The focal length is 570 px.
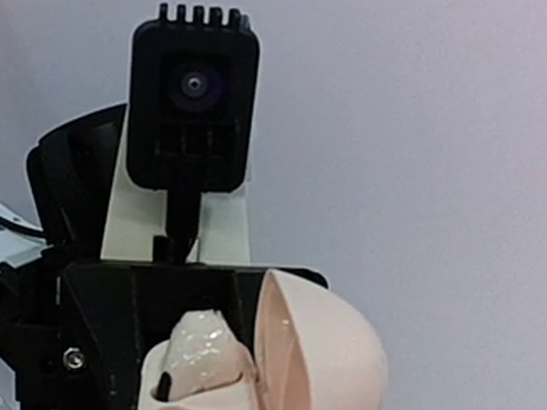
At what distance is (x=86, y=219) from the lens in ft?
0.797

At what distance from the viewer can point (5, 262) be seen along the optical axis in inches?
11.64

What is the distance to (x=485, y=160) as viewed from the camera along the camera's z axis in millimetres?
547

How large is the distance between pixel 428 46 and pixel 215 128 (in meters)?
0.413

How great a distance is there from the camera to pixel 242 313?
153 mm

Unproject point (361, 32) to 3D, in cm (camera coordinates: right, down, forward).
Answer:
(8.4, -16.0, 51.6)

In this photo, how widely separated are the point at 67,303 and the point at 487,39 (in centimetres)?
48.9

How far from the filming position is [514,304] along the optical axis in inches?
23.31

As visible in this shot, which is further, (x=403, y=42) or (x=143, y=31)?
(x=403, y=42)

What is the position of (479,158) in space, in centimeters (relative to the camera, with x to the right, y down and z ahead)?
(20.5, -4.6, 54.6)

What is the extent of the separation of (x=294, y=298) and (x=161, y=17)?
0.100 metres

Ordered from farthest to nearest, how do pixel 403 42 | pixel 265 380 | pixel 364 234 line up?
pixel 364 234
pixel 403 42
pixel 265 380

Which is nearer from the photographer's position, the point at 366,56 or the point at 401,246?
the point at 366,56

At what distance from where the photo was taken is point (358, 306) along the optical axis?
0.599m

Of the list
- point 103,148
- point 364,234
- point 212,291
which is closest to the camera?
point 212,291

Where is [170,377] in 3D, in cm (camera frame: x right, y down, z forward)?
(-1.6, 2.7, 8.7)

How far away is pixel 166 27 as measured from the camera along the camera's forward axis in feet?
0.489

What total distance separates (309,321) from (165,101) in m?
0.098

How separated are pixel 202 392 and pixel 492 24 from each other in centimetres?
51.8

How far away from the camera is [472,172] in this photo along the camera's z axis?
551 millimetres

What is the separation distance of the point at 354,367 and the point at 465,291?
0.556m

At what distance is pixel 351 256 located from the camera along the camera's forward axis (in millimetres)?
583
